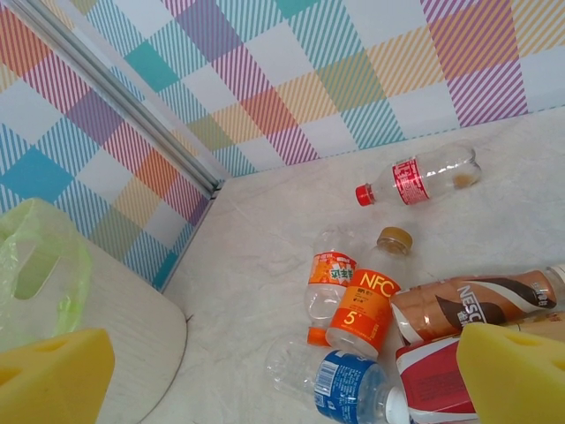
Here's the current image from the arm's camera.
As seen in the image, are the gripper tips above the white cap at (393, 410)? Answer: Yes.
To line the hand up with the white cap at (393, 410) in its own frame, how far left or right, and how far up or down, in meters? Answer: 0.098 m to the right / 0.213 m down.
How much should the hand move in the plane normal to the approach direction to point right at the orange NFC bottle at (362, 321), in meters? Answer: 0.084 m to the right / 0.184 m down.
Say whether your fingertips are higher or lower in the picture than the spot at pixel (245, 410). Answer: Higher.
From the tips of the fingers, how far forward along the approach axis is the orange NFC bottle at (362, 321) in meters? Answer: 0.202 m.
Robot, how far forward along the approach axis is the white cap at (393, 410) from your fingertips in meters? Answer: 0.125 m.
